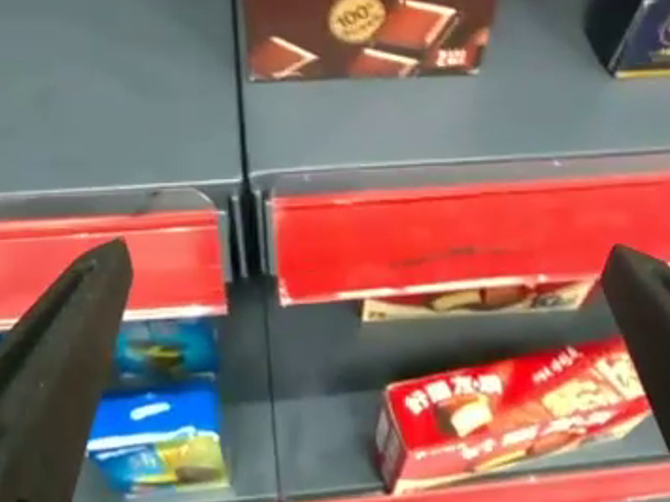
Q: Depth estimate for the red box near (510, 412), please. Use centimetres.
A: 50.6 centimeters.
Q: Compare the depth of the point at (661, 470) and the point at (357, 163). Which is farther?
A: The point at (661, 470).
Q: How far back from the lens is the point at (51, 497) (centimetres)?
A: 8.4 centimeters.
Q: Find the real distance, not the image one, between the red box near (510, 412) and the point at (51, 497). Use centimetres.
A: 47.2 centimeters.
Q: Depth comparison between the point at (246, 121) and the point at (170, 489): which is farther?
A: The point at (170, 489).
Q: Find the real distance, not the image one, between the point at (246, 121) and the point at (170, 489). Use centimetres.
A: 42.9 centimeters.
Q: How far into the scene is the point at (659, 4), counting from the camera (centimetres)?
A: 23.5 centimeters.
